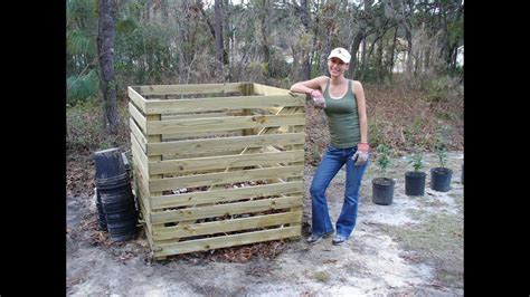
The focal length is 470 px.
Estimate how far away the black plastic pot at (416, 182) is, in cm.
586.3
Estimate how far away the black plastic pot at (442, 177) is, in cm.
602.3
